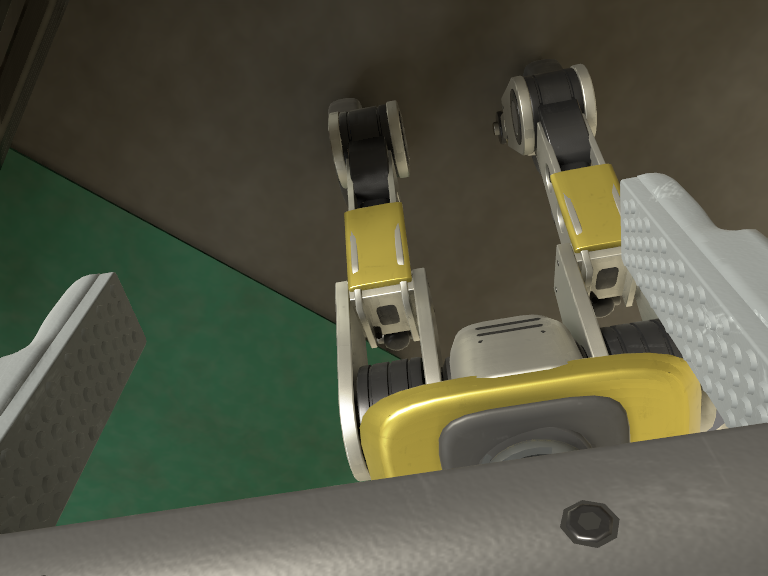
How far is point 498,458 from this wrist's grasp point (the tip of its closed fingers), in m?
0.425

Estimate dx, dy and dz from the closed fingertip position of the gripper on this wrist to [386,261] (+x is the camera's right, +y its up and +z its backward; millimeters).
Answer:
(6, 23, -578)

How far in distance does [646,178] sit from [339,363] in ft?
1.796

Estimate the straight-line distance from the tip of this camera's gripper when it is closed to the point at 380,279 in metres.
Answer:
0.565

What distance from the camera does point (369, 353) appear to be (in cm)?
164.0

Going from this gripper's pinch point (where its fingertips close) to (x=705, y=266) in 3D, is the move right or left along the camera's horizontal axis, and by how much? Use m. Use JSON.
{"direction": "right", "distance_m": 0.055}

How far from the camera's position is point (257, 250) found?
150.3 centimetres

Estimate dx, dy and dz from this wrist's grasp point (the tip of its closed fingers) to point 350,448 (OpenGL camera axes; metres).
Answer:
(-0.028, -0.154, -0.481)

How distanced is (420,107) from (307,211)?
12.76 inches

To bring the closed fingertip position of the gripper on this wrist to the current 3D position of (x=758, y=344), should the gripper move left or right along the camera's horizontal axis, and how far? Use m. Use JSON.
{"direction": "right", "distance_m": 0.054}

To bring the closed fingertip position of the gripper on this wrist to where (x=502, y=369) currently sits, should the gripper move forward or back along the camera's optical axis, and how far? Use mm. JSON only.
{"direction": "forward", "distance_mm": 421}

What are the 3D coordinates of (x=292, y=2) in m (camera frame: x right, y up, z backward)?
(-0.167, 0.520, -1.240)

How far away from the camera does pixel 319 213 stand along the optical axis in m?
1.457

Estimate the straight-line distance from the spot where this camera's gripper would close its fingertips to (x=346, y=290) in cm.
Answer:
57.5

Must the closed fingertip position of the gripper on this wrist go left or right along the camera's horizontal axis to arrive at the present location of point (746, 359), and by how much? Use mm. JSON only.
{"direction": "right", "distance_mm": 53}

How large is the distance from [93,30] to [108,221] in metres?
0.390

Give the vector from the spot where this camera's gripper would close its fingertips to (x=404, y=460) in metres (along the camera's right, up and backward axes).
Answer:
(0.021, -0.154, -0.437)

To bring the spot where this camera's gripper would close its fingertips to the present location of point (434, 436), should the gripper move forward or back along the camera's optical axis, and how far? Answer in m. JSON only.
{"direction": "forward", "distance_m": 0.424}

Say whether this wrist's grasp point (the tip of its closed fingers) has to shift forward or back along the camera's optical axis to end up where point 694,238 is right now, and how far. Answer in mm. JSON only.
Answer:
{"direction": "back", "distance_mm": 37}

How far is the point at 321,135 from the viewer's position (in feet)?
4.491
